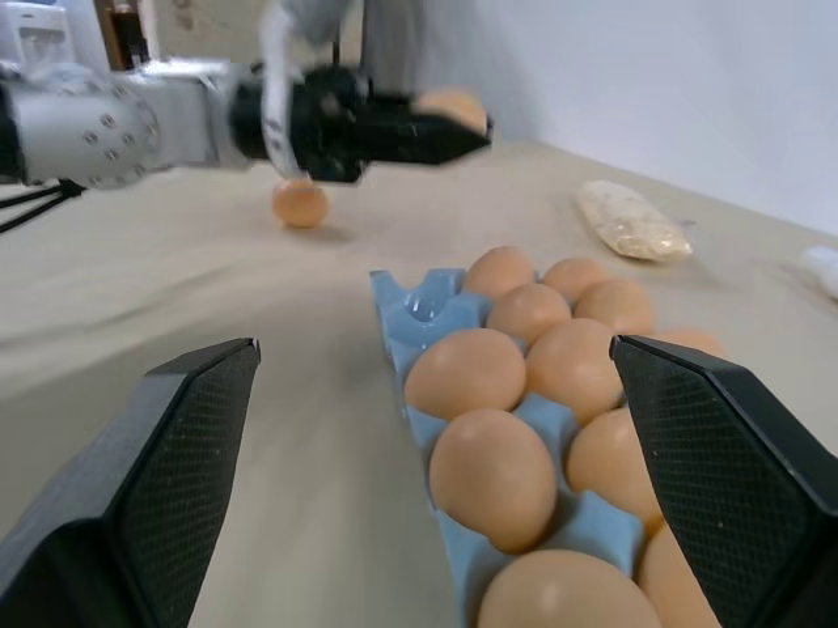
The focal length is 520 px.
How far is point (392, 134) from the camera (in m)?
0.257
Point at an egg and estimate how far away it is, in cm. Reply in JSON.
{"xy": [492, 471], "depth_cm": 16.4}
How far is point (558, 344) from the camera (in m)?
0.226
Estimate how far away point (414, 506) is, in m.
0.194
